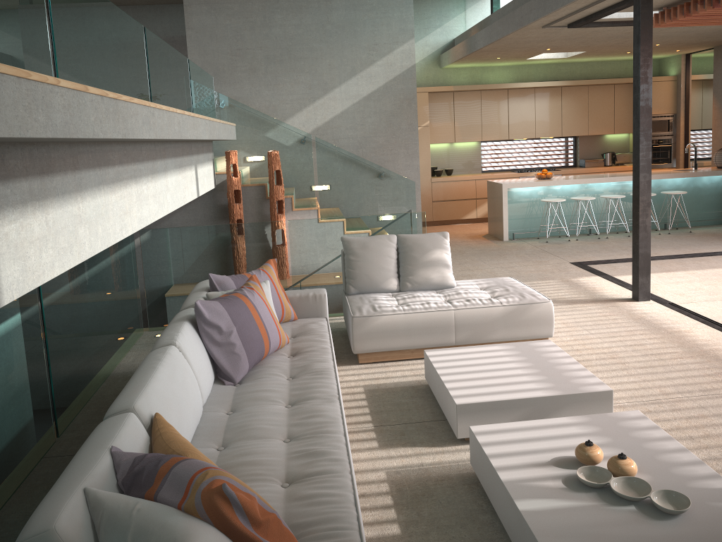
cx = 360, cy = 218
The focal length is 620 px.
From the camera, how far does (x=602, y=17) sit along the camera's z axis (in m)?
6.92

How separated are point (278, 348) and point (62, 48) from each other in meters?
2.15

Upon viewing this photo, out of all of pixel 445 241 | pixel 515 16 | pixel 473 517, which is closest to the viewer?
pixel 473 517

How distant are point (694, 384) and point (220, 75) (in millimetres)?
7223

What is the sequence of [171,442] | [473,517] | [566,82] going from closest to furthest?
[171,442], [473,517], [566,82]

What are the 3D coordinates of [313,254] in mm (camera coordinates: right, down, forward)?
(-458, 344, 5993)

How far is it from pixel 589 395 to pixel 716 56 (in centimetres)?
945

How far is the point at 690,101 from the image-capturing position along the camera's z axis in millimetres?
11766

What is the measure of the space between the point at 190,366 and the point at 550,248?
22.5 ft

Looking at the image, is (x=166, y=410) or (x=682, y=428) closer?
(x=166, y=410)

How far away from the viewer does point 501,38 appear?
27.7ft

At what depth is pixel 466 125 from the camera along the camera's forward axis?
11.8 metres

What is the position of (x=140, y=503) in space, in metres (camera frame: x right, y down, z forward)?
(-0.62, 0.80, 1.76)

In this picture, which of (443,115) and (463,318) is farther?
(443,115)

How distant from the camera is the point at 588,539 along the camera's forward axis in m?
2.24

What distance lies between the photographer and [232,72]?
9.04 metres

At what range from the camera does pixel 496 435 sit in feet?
10.0

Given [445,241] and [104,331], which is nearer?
[104,331]

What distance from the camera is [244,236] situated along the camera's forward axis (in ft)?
19.4

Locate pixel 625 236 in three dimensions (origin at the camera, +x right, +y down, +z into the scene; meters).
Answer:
(4.09, 0.27, 9.64)

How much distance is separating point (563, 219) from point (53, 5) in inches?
326

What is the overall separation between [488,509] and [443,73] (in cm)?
1006

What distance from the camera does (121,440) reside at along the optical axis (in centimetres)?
212
